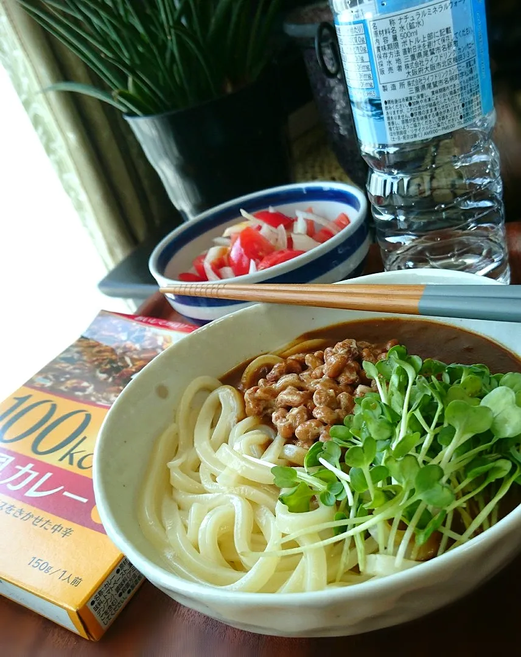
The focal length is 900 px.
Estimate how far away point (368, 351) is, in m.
0.476
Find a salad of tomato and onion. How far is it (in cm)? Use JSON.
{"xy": [262, 243], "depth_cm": 58.5}
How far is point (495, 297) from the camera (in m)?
0.417
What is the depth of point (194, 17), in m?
0.623
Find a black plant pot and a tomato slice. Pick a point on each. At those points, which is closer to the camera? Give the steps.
Black plant pot: pixel (218, 147), depth ~ 64.5 cm
Tomato slice: pixel (278, 257), depth ~ 56.1 cm
Depths: 56.1 < 64.5
Closer to the camera: tomato slice
